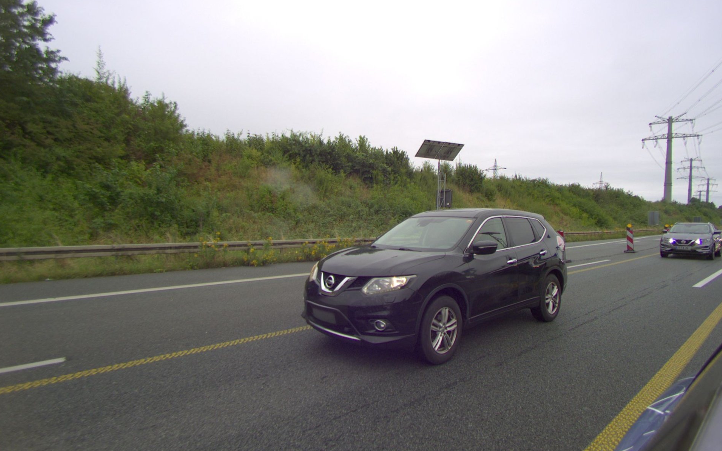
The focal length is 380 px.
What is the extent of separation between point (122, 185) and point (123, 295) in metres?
11.1

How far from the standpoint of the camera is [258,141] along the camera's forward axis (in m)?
24.7

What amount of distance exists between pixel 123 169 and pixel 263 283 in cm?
1307

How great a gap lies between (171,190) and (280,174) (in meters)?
8.55

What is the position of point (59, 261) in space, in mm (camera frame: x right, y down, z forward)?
(-7968, 922, 9858)

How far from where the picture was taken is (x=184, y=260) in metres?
11.5

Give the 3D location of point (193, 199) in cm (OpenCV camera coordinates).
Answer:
(-778, -115, 1737)

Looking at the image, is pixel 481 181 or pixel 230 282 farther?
pixel 481 181

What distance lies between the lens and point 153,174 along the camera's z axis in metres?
14.9

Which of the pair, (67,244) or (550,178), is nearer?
(67,244)

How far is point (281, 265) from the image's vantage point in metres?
12.3

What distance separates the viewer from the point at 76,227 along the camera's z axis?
12.9 m

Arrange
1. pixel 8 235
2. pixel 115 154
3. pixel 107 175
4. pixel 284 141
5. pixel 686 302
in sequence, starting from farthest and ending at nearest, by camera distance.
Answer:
pixel 284 141 > pixel 115 154 > pixel 107 175 > pixel 8 235 > pixel 686 302

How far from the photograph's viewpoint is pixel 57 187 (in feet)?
46.8

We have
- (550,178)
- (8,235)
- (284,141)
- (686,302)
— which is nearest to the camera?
(686,302)

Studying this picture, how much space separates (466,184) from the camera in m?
39.8

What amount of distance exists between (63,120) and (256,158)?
974 centimetres

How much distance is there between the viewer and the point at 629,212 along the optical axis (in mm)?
66184

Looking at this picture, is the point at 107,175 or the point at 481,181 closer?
the point at 107,175

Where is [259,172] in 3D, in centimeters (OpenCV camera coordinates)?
(-602, -305, 2229)

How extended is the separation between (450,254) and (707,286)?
847cm

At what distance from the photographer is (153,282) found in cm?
880

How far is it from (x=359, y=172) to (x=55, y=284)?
873 inches
